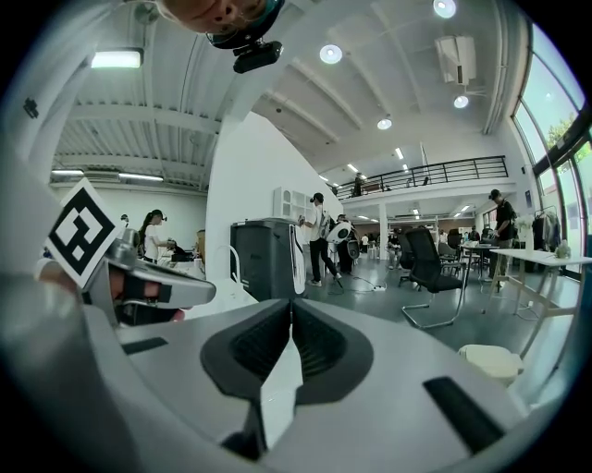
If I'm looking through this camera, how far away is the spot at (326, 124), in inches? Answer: ~178.1 in
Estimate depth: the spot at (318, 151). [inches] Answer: ~235.5 in
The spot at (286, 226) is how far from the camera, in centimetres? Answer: ~129.2 cm
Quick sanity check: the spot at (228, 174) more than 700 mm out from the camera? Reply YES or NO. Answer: YES
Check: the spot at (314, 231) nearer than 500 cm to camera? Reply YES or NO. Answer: YES
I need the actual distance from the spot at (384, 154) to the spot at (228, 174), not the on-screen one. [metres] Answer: ~6.131 m
